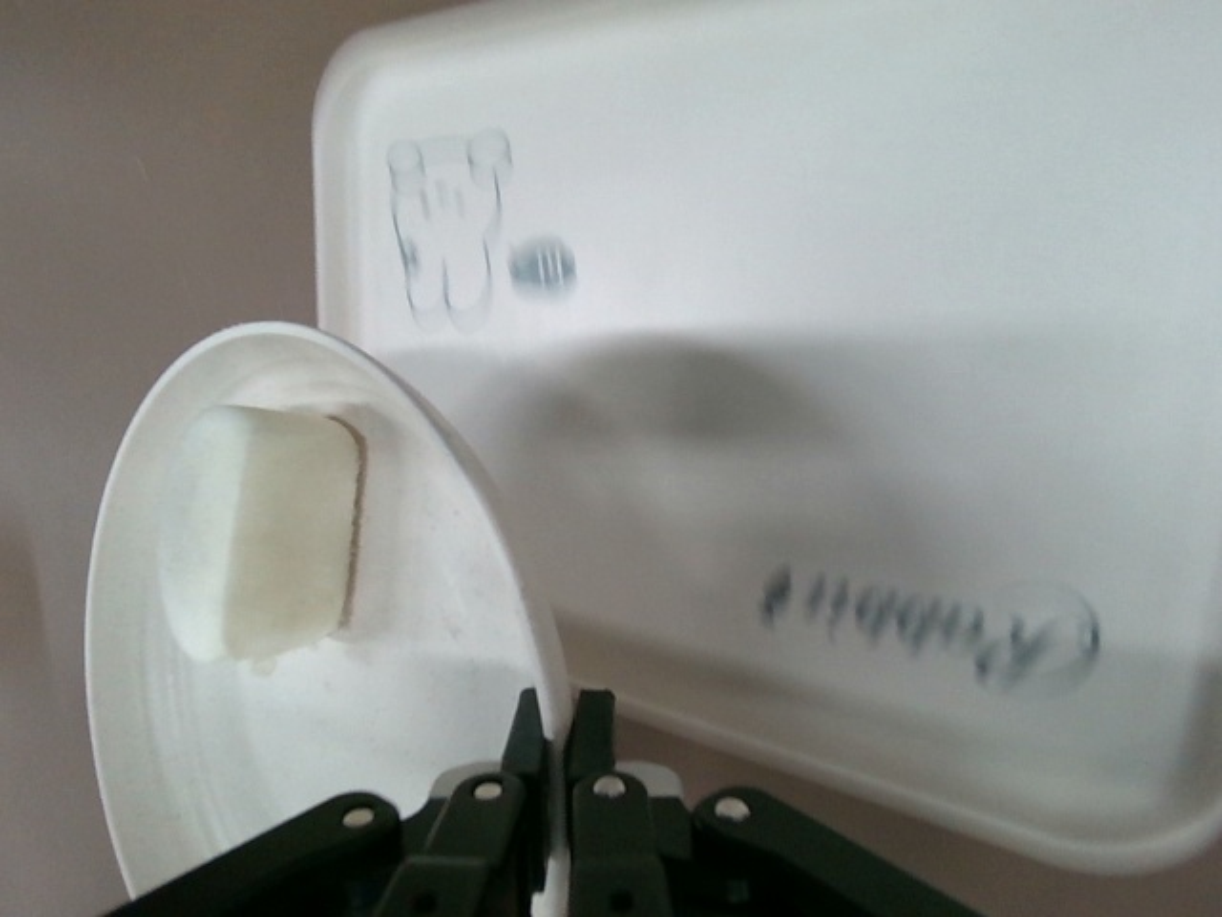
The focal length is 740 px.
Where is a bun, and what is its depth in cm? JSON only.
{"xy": [258, 526], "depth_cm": 18.4}
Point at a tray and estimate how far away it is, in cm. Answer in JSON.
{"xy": [821, 287], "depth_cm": 20.4}
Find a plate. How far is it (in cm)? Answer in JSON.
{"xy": [287, 767], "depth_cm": 21.9}
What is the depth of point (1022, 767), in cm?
19.4
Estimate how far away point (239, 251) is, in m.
0.34
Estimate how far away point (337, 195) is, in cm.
29.6
